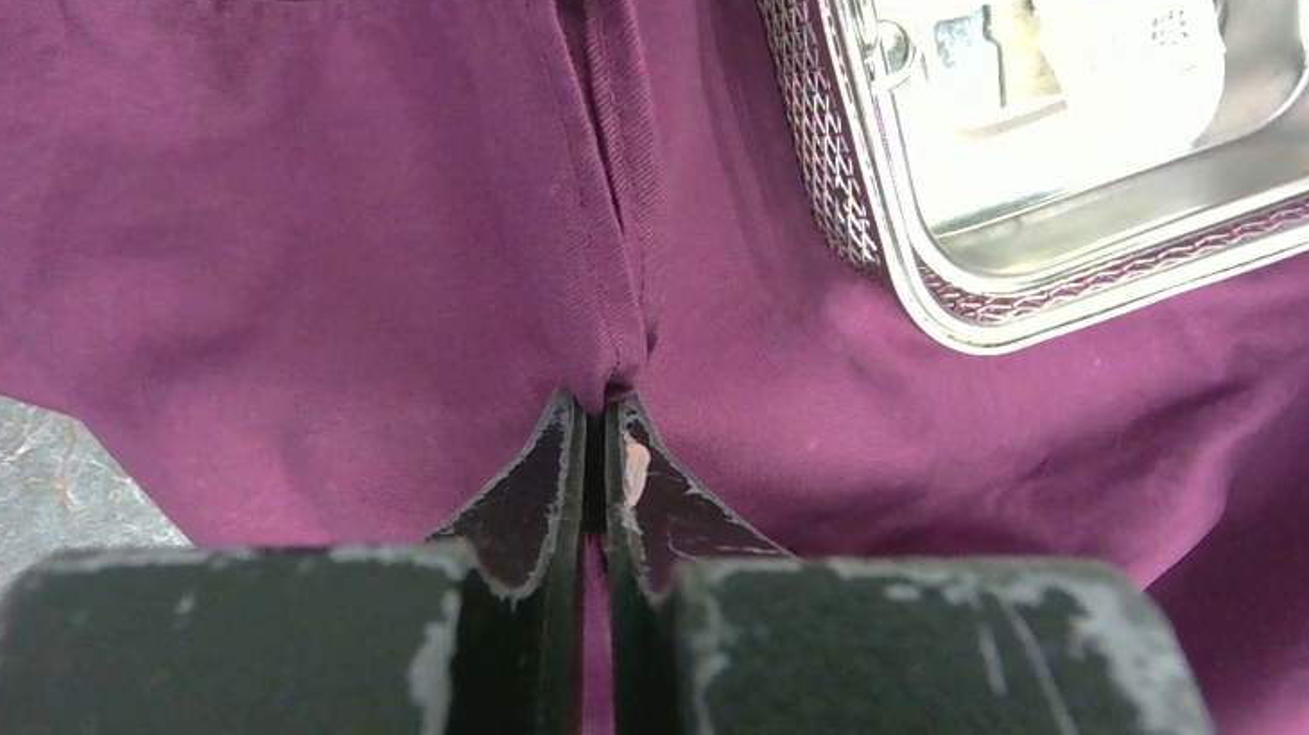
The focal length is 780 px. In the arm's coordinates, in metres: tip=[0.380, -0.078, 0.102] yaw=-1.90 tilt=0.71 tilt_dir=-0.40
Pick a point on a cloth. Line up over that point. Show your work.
Cloth: at (318, 171)
Going straight down, the gripper lands at: (583, 326)
Error right in the picture ≈ -0.070 m
Error up in the picture ≈ 0.044 m
Picture right, in the arm's axes = (cos(yaw), sin(yaw)) = (cos(-1.90), sin(-1.90)) = (-0.323, -0.946)
Picture up, in the arm's axes = (-sin(yaw), cos(yaw)) = (0.946, -0.323)
Move = error right × picture right + error up × picture up = -0.070 × (-0.323, -0.946) + 0.044 × (0.946, -0.323) = (0.064, 0.052) m
Goal = tip + move = (0.380, -0.078) + (0.064, 0.052) = (0.444, -0.026) m
Length of the move = √(0.064² + 0.052²) = 0.082 m
Lined up to begin with (within 0.02 m)? 0.082 ≥ 0.02, so no
